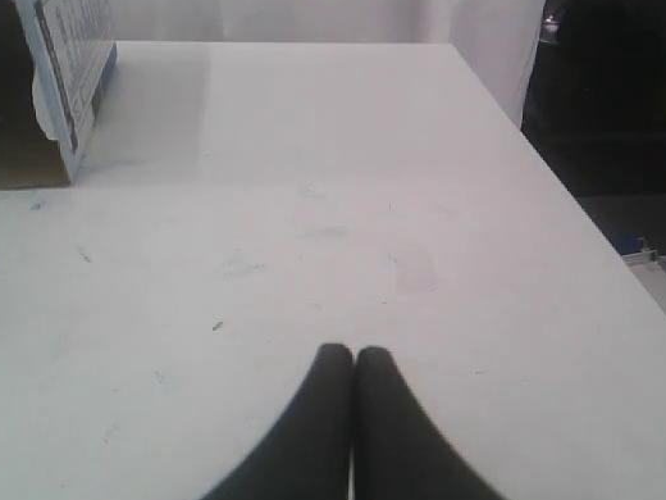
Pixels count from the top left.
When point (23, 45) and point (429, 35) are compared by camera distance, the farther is point (429, 35).
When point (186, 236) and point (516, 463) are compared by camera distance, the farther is point (186, 236).
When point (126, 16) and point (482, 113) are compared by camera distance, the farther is point (126, 16).
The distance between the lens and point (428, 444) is 8.4 centimetres.
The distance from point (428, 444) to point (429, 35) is 70.5 centimetres.
